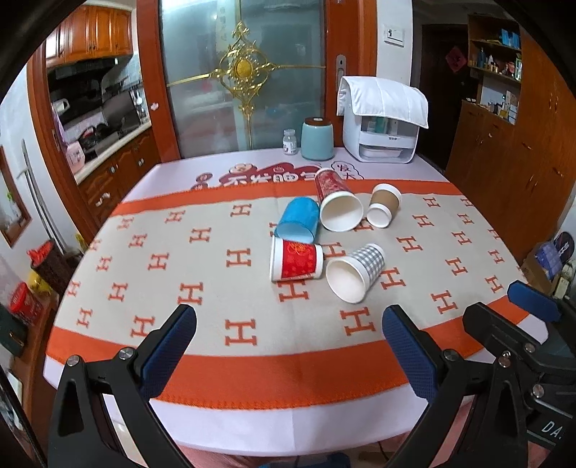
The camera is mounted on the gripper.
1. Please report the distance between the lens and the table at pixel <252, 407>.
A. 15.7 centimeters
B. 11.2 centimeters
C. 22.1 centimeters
C.
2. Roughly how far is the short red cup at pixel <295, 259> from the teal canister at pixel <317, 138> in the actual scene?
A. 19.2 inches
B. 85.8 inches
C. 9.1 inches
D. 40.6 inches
A.
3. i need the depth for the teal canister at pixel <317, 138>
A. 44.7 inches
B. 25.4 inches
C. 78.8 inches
B.
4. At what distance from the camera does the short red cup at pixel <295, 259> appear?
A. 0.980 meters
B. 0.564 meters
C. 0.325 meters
C.
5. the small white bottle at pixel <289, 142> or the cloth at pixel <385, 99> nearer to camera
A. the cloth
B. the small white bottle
A.
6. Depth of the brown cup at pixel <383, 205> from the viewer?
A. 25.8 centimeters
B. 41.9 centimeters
B.
